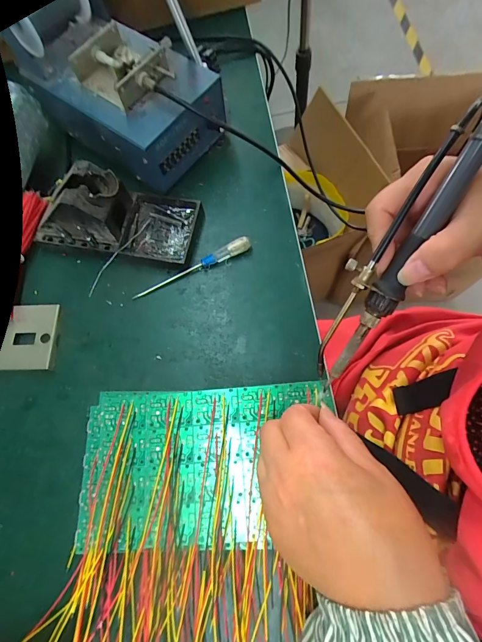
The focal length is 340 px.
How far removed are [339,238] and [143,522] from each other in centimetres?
62.0

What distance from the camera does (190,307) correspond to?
1.088 ft

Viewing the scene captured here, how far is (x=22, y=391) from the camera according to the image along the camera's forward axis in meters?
0.31

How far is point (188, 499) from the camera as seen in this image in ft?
0.78

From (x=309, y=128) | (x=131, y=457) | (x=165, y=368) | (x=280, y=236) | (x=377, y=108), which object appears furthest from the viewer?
(x=377, y=108)

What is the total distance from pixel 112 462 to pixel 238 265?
0.21m

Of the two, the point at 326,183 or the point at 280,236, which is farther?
the point at 326,183

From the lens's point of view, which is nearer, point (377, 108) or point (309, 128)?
point (309, 128)

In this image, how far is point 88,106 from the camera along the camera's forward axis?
0.33 meters

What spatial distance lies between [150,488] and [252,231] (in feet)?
0.83

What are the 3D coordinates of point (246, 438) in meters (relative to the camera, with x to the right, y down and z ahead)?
(0.004, 0.086, 0.250)

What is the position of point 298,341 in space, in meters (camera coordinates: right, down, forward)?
(0.053, 0.019, 0.314)

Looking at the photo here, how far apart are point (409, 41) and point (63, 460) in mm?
2159

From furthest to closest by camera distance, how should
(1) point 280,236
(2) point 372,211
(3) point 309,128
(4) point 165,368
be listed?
(3) point 309,128
(1) point 280,236
(4) point 165,368
(2) point 372,211

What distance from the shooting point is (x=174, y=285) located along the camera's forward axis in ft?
1.11

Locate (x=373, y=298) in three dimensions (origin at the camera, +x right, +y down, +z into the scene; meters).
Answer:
(0.084, -0.015, 0.219)

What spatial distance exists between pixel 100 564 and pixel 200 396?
0.13m

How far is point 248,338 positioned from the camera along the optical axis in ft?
1.04

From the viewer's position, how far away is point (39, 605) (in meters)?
0.26

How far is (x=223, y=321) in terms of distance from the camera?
1.066ft

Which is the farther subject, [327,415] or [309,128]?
[309,128]

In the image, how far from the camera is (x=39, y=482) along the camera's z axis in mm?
290

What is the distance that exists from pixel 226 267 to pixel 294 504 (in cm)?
22.9
